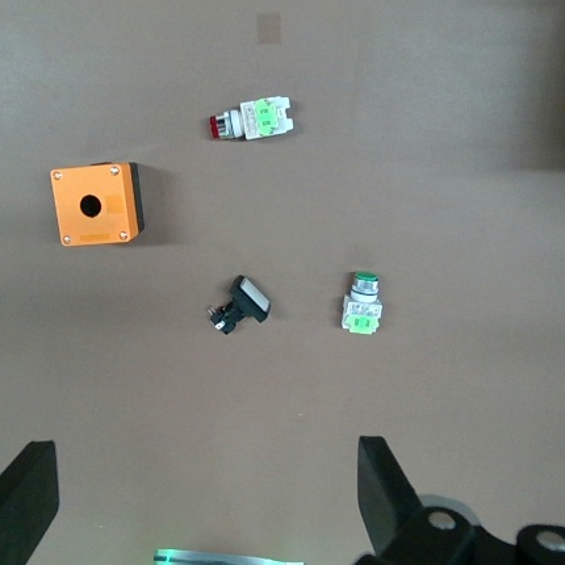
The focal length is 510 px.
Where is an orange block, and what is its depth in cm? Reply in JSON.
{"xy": [97, 197], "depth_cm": 50.9}
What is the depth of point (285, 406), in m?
0.611
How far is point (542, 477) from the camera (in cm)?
61.8
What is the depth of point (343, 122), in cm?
53.3
